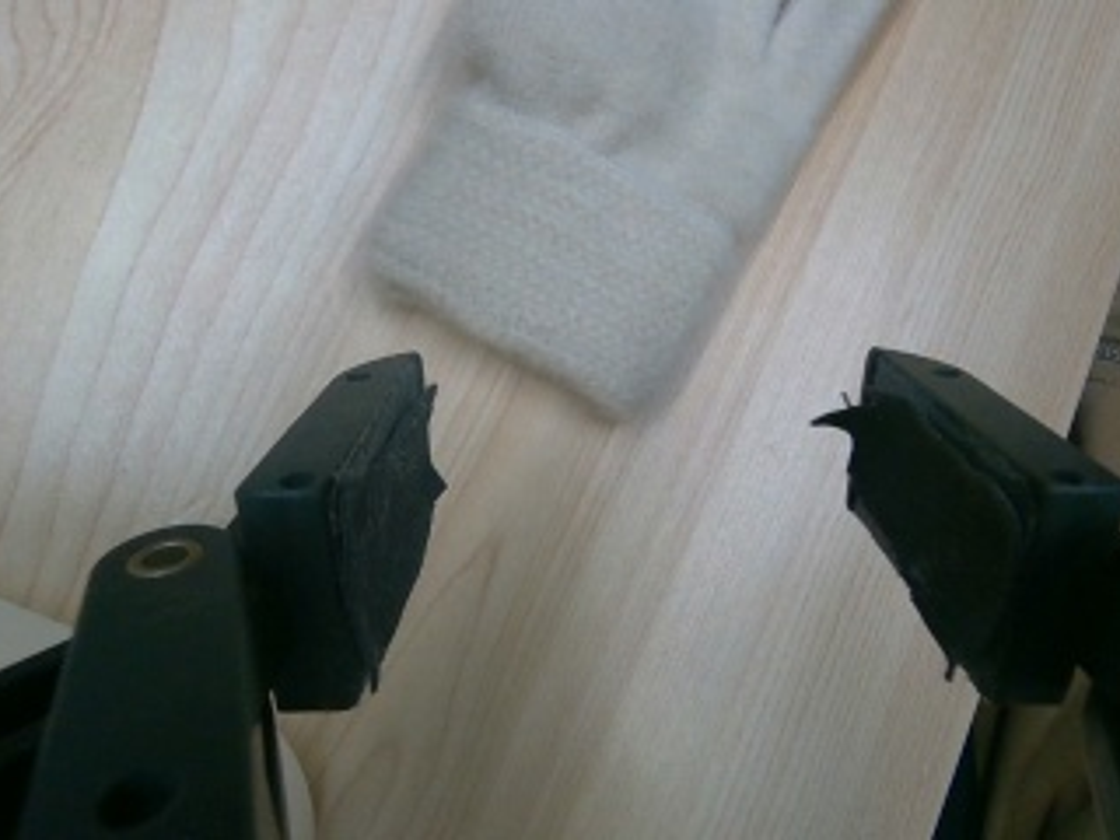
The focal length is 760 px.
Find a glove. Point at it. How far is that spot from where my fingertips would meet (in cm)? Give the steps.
Where the fingertips would meet: pixel (625, 387), depth: about 10.8 cm
Glove: pixel (582, 201), depth: about 17.2 cm
Forward = object depth - fingertip depth = 17.2 - 10.8 = 6.4 cm
Right of the fingertips: about -0.7 cm
Down from the fingertips: about -4.5 cm
Total distance = sqrt(forward^2 + right^2 + down^2) = sqrt(6.4^2 + (-0.7)^2 + (-4.5)^2) = 7.9 cm
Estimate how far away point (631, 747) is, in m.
0.174
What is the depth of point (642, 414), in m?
0.185
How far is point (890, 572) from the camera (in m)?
0.189
